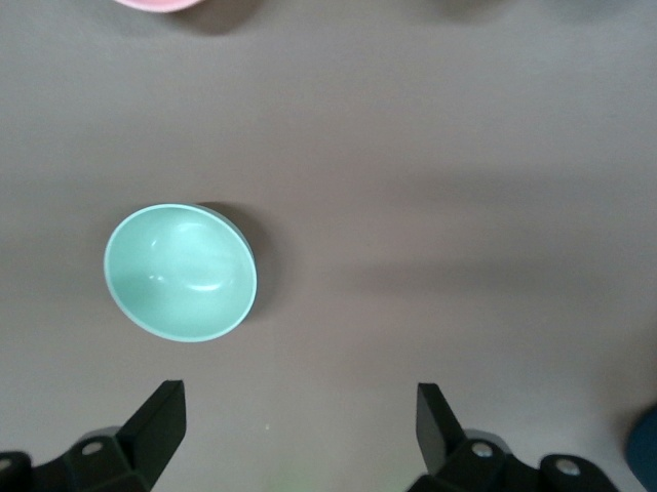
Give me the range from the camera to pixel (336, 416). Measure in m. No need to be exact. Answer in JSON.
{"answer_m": 0.48}
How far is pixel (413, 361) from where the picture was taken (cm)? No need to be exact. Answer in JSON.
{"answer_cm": 45}
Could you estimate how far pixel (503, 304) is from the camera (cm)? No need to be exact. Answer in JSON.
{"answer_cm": 42}
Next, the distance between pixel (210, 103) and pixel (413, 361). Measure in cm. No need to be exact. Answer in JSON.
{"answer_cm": 34}
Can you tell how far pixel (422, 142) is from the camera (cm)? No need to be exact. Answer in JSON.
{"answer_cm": 36}
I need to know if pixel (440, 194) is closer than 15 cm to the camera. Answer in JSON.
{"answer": false}
